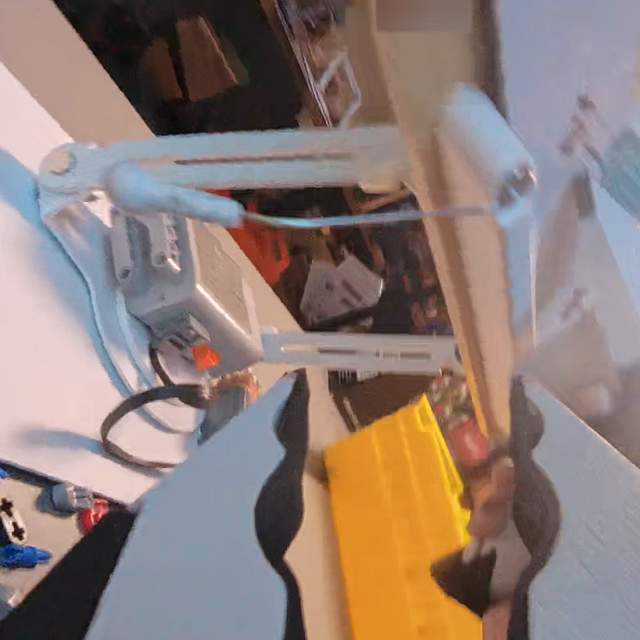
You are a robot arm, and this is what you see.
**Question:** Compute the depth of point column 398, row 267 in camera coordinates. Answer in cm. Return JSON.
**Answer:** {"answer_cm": 321.9}

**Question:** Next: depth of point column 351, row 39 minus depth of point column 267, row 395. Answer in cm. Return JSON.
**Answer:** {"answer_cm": 187.7}

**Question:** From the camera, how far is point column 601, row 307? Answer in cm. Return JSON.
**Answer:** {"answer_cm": 18.6}

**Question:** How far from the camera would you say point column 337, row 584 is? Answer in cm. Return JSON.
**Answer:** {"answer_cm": 44.0}

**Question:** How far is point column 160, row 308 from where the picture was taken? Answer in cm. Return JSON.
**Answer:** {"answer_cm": 26.8}

